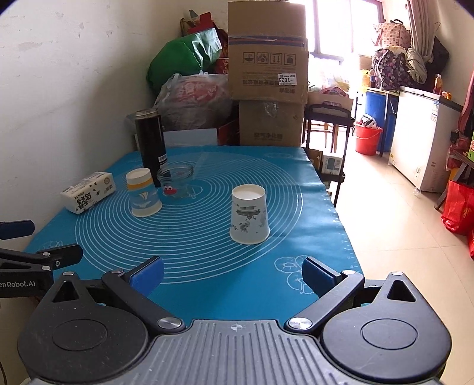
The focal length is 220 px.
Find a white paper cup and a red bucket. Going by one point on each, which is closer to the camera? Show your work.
White paper cup: pixel (248, 213), depth ≈ 32.5 cm
Red bucket: pixel (367, 139), depth ≈ 191.0 cm
Depths: 32.5 < 191.0
Closer to the camera: white paper cup
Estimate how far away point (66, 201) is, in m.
0.419
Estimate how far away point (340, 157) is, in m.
0.819
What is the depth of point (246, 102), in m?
0.741
